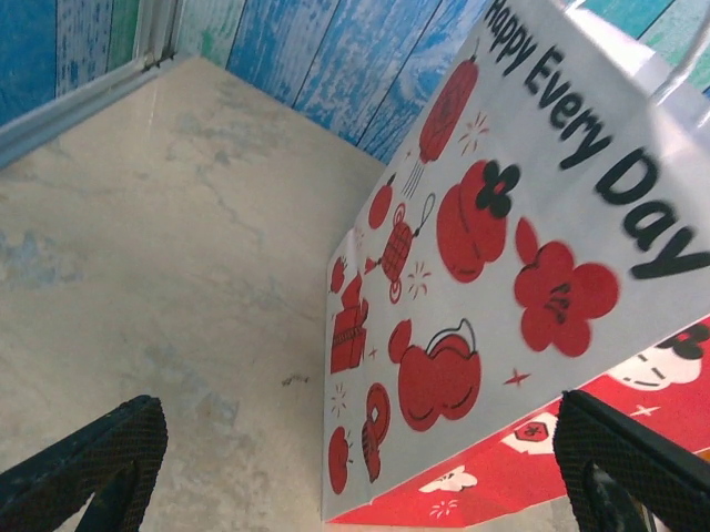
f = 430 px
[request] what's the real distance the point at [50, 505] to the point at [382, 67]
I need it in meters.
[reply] About 0.522 meters, straight-line.
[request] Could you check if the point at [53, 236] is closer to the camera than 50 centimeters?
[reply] Yes
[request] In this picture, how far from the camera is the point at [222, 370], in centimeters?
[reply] Close to 29.5 centimeters.
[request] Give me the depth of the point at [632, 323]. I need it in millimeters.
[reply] Around 125 millimeters.
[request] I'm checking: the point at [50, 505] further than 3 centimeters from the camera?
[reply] Yes
